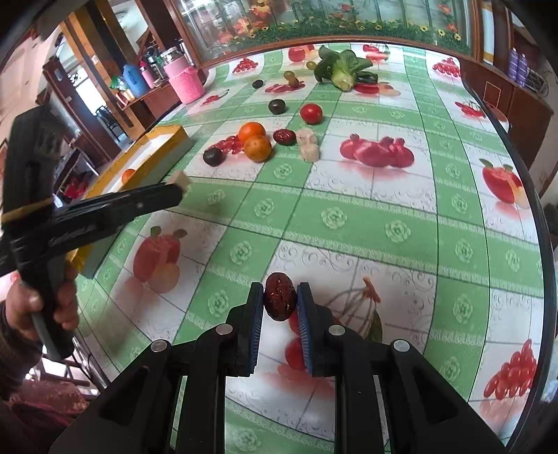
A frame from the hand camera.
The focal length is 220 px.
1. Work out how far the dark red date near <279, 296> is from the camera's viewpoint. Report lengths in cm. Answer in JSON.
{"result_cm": 11.7}
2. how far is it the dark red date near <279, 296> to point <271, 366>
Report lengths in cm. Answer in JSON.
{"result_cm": 6.3}
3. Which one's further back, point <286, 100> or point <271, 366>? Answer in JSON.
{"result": "point <286, 100>"}
